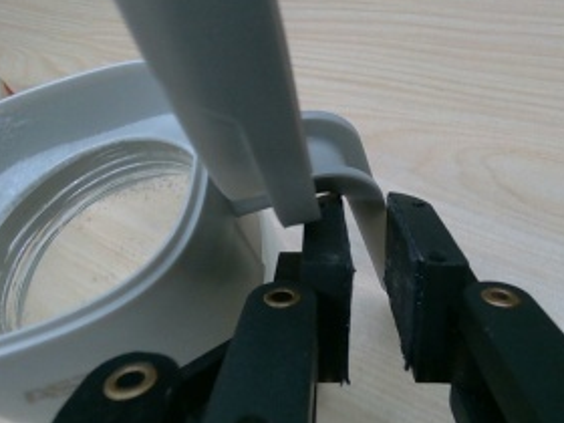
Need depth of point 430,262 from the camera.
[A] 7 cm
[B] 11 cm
A
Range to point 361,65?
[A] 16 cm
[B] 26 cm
B
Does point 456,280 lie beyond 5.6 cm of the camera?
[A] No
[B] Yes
B
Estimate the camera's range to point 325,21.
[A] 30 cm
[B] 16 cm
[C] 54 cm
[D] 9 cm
A
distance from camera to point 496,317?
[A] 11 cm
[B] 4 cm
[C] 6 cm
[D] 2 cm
C
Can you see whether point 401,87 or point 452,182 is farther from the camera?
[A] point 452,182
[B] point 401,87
B
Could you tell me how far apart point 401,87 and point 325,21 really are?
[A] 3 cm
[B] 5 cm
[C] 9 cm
C
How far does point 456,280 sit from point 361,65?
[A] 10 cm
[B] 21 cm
B
